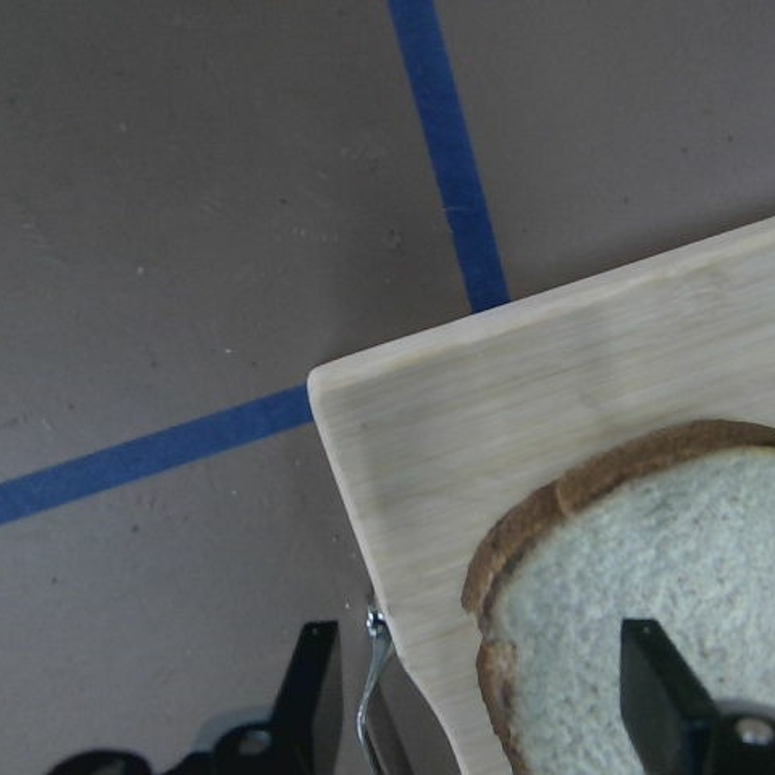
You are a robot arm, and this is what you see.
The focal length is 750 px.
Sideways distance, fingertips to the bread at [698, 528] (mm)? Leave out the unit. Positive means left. -54
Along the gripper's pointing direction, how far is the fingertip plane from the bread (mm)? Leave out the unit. 23
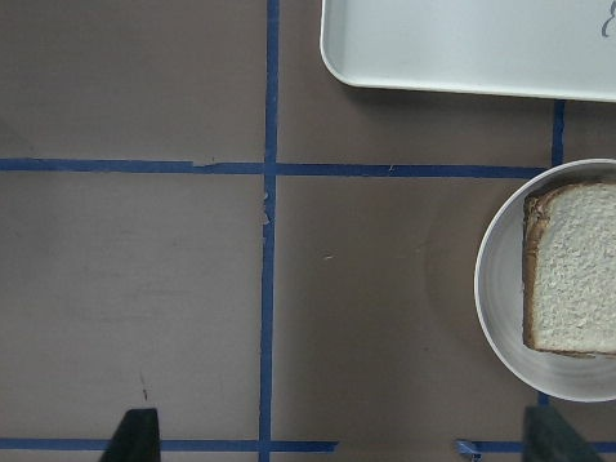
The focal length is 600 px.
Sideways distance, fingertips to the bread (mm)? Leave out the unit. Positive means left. -226
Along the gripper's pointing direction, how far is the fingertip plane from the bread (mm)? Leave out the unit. 318
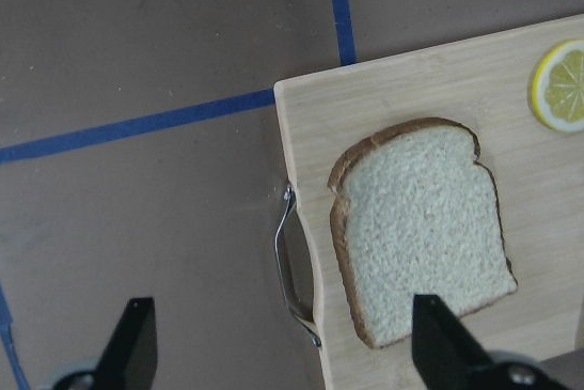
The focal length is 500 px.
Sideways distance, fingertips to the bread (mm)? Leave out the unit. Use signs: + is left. -94
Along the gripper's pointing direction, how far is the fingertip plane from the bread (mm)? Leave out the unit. 145
